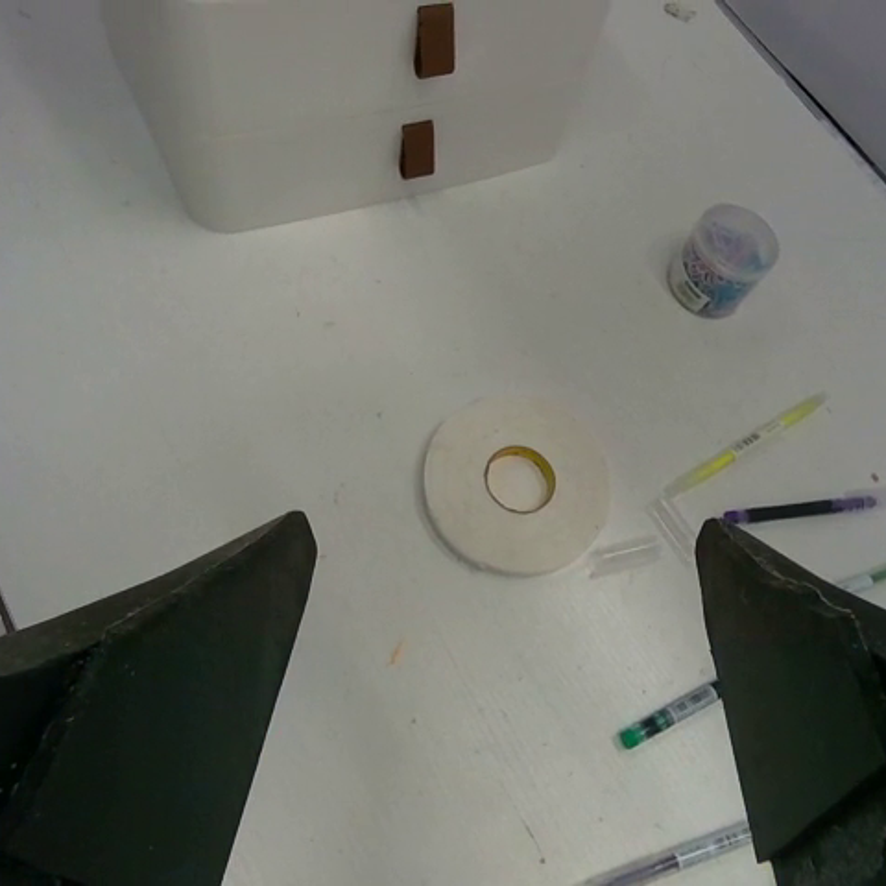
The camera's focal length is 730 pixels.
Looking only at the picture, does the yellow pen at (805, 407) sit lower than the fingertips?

no

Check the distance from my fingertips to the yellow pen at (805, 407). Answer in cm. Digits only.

41.2

